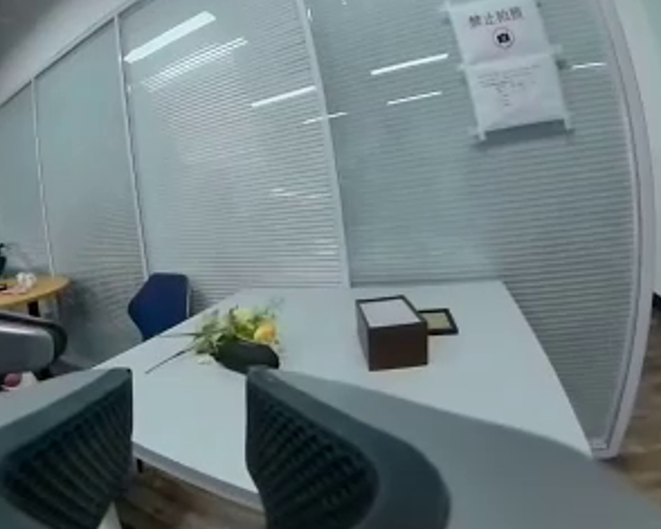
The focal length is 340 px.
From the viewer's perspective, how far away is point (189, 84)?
4.656ft

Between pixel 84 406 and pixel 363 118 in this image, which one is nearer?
pixel 84 406

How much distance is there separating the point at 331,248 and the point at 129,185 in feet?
3.920

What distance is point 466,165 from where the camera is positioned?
123.7 cm

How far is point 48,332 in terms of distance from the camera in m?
0.155

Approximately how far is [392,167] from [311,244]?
433 mm

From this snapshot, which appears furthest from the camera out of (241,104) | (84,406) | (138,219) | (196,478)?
(138,219)

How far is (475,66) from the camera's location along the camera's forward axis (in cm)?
113.8

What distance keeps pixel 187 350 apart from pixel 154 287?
0.919m

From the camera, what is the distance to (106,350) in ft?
6.546

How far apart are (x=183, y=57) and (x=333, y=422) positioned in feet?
5.999

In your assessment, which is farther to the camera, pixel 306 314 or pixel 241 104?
pixel 241 104

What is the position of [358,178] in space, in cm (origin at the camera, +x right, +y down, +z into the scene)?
(11.6, -32.1, 133.6)

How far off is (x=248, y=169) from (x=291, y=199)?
0.238 metres

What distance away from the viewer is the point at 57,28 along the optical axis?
61.77 inches

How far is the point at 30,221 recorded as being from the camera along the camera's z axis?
6.697 feet

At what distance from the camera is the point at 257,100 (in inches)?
53.47

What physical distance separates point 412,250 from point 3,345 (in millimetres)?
1309

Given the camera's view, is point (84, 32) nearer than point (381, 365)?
No

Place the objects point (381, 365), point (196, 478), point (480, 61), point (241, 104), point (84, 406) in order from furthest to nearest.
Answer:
point (241, 104) > point (480, 61) > point (381, 365) > point (196, 478) > point (84, 406)

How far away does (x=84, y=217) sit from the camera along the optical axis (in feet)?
5.968

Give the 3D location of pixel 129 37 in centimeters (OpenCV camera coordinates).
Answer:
(-106.4, -132.2, 144.7)

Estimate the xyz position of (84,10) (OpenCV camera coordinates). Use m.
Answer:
(-1.520, -1.735, 1.476)
